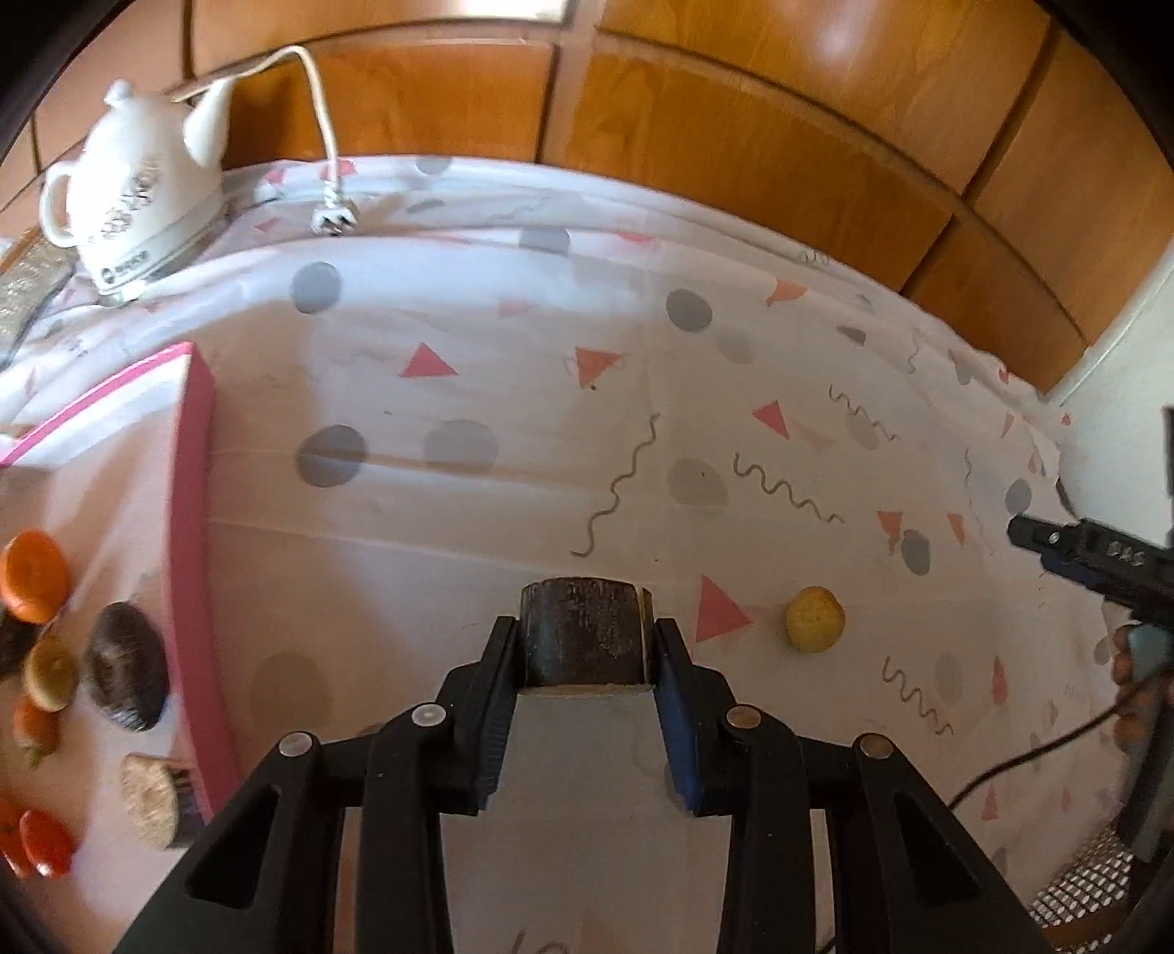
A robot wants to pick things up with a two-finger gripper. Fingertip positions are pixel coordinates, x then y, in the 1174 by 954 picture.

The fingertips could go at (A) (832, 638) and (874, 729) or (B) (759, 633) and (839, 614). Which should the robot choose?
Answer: B

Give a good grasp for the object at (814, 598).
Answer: [[781, 573], [824, 675]]

